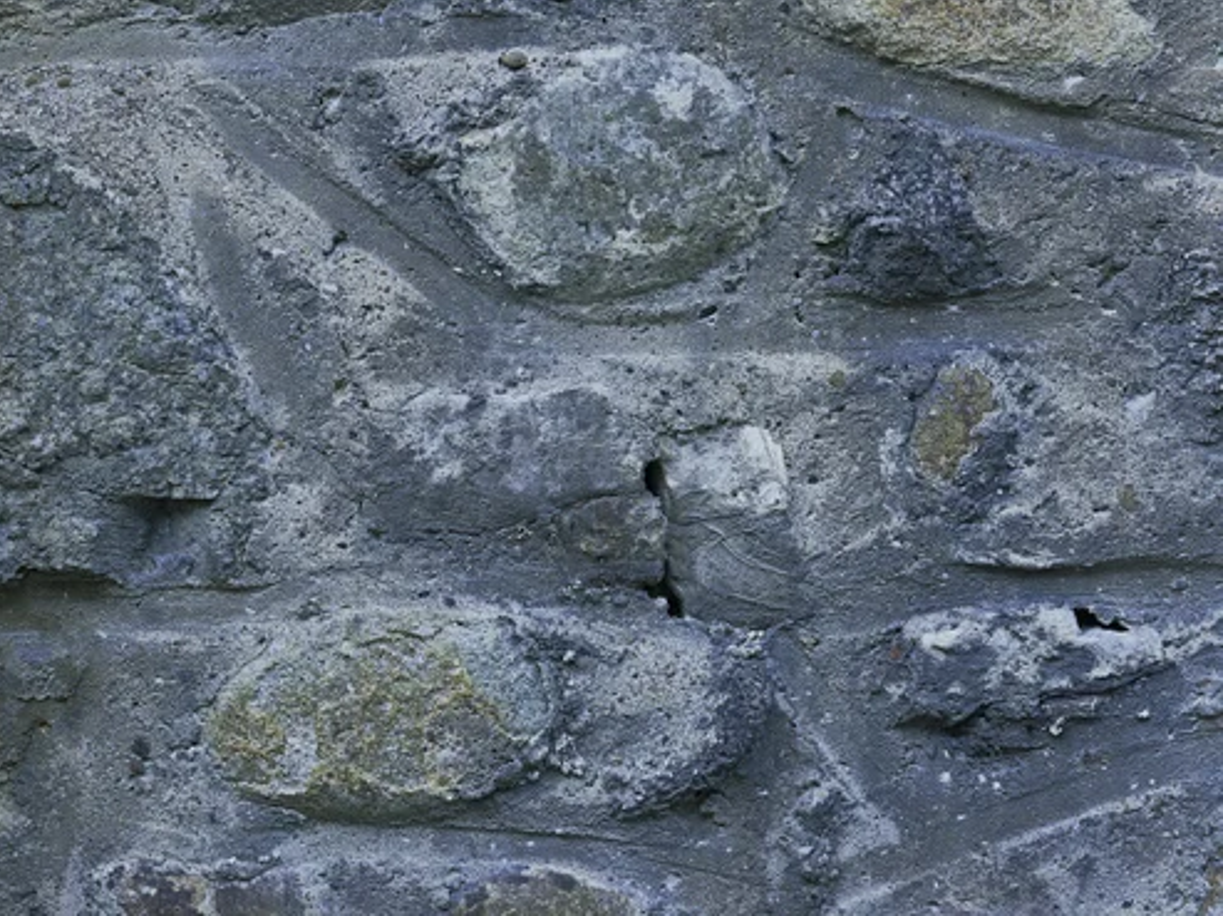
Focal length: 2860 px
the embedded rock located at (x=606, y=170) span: 0.23 metres.
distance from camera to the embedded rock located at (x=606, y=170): 1.78 metres.
